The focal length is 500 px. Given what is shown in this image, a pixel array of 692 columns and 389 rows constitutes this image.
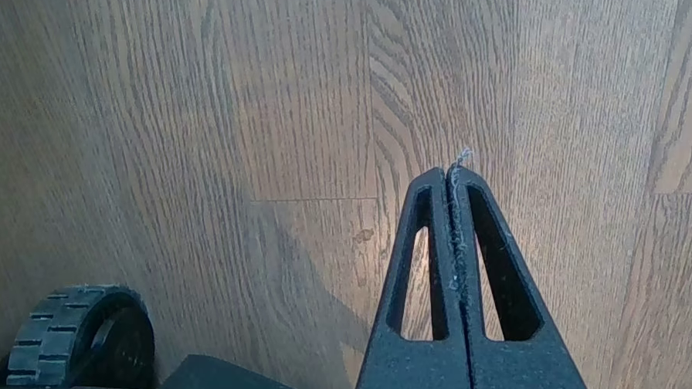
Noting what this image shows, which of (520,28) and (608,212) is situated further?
(608,212)

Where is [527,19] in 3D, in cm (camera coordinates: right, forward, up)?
(14.7, 39.0, 14.2)

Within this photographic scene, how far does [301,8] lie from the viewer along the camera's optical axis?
417 mm

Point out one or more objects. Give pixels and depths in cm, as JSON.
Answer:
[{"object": "wheel", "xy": [76, 332], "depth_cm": 45.4}]

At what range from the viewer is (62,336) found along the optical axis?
0.452 m

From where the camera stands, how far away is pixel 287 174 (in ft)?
1.563

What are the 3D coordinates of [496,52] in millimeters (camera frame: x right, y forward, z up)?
(125, 403, 118)

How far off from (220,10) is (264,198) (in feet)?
0.558

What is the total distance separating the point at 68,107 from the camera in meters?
0.484

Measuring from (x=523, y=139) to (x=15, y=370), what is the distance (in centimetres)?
47.2

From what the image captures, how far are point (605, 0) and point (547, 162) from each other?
14.0cm

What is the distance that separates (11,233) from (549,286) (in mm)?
549

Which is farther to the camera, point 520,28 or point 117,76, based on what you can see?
point 117,76

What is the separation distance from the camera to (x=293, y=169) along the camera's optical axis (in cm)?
47.4

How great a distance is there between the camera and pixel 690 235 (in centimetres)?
43.2

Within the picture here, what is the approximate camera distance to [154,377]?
59.7 cm

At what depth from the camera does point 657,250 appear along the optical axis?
0.442 metres

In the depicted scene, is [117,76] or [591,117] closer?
[591,117]
